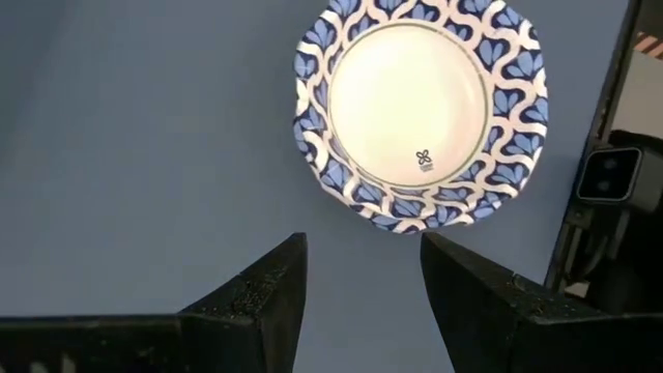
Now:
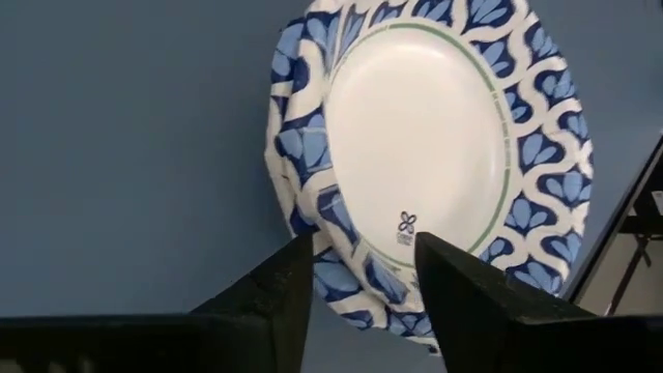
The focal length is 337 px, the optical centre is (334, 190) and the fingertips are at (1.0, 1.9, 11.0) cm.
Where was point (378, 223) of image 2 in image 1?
[404, 168]
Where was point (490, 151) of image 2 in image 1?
[460, 74]
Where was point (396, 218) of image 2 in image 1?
[414, 158]
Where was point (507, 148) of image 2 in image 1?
[471, 60]
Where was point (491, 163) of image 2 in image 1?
[464, 82]
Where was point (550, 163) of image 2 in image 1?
[504, 55]
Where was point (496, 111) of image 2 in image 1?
[448, 40]
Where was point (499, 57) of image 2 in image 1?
[424, 11]
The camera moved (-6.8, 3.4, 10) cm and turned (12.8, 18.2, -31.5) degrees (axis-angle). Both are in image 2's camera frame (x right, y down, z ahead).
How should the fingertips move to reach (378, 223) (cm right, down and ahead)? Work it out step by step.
In image 1: (404, 168)
Lens distortion: small
Without the rotation = (404, 168) rotated by (-12.8, -18.2, 31.5) degrees = (282, 251)
Parallax in x = 282 - 378 = -96 px
Pixels from centre = 282 - 334 = -52 px
Depth = (focal length * move right - pixels from centre * move ahead) / parallax = (337 * (-6.8) - (-52) * 10) / (-96) = (-2291.6 - (-520)) / (-96) = -1771.6 / (-96) = 18.5 cm
Right of the camera = (x - centre x) * depth / focal length = (378 - 334) * 18.5 / 337 = 2.4 cm
Down from the camera = (y - centre y) * depth / focal length = (223 - 190) * 18.5 / 337 = 1.8 cm
Offset = (right, down, depth) - fingertips = (2.4, 1.8, 18.5) - (1.0, 1.9, 11.0) = (1.4, -0.1, 7.5) cm
Would the fingertips close on that exact spot? no
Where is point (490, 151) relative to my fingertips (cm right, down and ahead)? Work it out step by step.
In image 1: (460, 74)
Lens distortion: small
Without the rotation = (460, 74) rotated by (-12.8, -18.2, 31.5) degrees = (368, 202)
Parallax in x = 368 - 490 = -122 px
Pixels from centre = 368 - 334 = 34 px
Depth = (focal length * move right - pixels from centre * move ahead) / parallax = (337 * (-6.8) - 34 * 10) / (-122) = (-2291.6 - 340) / (-122) = -2631.6 / (-122) = 21.6 cm
Right of the camera = (x - centre x) * depth / focal length = (490 - 334) * 21.6 / 337 = 10.0 cm
Down from the camera = (y - centre y) * depth / focal length = (151 - 190) * 21.6 / 337 = -2.5 cm
Offset = (right, down, depth) - fingertips = (10.0, -2.5, 21.6) - (1.0, 1.9, 11.0) = (9.0, -4.4, 10.6) cm
Would the fingertips close on that exact spot? no
